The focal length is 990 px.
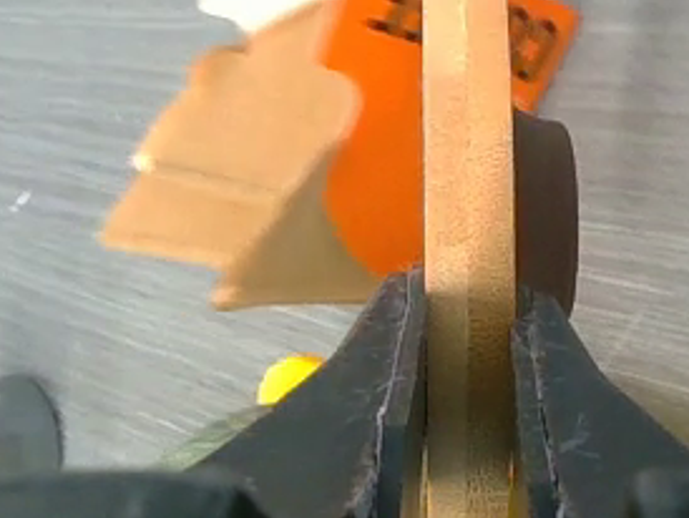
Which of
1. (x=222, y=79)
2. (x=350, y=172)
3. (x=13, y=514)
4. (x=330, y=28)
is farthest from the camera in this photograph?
(x=222, y=79)

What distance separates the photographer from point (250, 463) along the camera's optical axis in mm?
84

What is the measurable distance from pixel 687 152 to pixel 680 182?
11mm

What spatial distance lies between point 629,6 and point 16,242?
0.442 m

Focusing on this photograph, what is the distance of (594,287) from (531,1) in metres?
0.109

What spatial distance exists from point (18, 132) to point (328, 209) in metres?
0.390

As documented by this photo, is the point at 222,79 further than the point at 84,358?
No

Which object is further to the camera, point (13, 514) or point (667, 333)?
point (667, 333)

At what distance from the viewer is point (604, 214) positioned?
361 mm

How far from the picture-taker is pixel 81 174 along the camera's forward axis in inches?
24.03

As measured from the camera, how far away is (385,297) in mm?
139

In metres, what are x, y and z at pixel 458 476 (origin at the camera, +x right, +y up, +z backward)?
(0.015, -0.028, -0.129)

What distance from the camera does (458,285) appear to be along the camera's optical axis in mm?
129

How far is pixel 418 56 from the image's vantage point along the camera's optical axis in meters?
0.322

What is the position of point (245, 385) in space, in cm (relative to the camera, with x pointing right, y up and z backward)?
(-4.7, -6.2, -50.0)

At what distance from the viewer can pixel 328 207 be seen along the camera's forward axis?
1.102 feet

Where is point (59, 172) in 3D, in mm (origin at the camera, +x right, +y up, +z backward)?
(-170, 54, -626)

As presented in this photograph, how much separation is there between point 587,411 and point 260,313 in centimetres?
40.6

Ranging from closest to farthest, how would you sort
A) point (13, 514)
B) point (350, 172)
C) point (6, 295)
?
1. point (13, 514)
2. point (350, 172)
3. point (6, 295)

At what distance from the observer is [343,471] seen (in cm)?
8.1

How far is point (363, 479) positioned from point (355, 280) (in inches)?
11.49

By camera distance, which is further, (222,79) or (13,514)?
(222,79)

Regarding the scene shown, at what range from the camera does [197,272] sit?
1.742 ft
